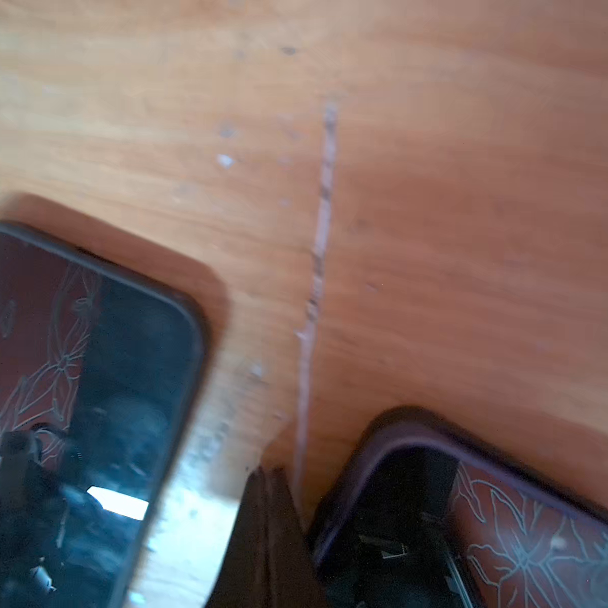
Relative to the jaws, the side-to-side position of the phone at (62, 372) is 0.052 meters to the left.
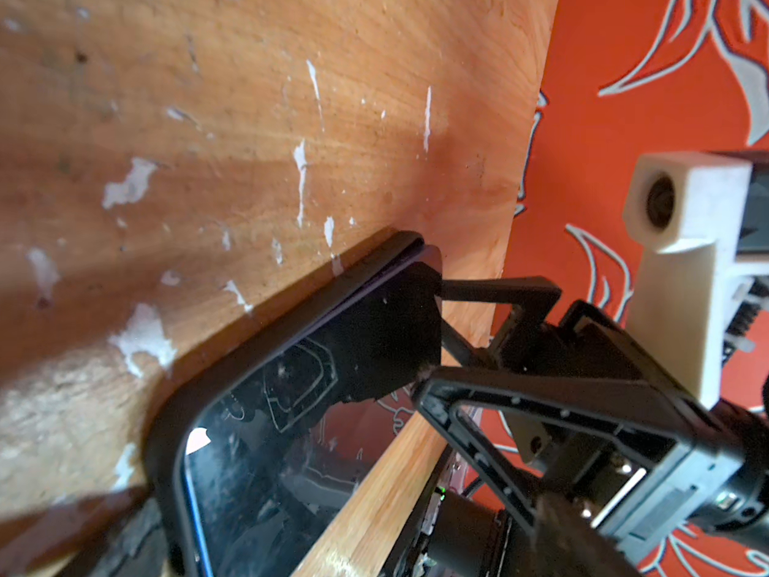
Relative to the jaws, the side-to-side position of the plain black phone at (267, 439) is 0.019 meters to the left.
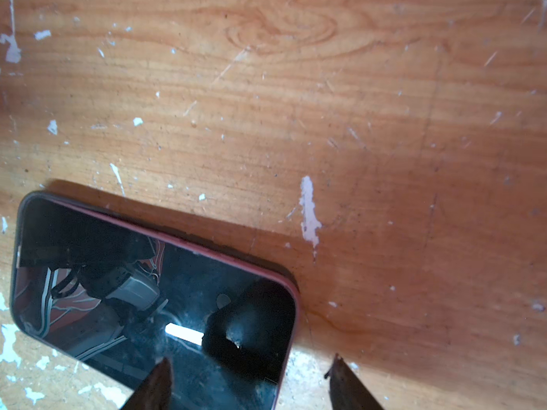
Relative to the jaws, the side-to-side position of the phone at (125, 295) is 0.061 meters to the left.
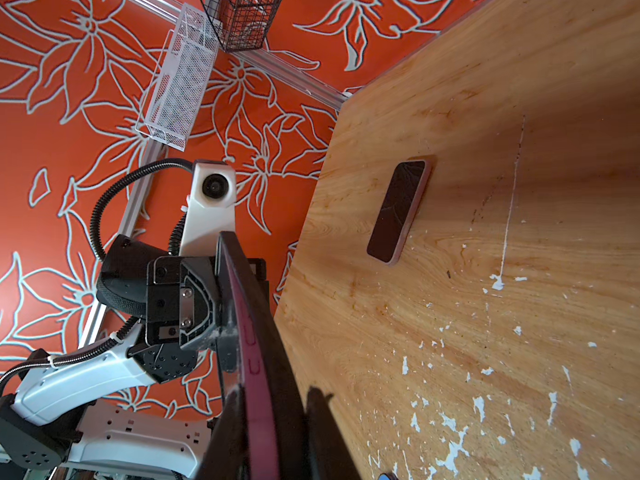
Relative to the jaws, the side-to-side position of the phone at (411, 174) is 0.204 meters to the right.
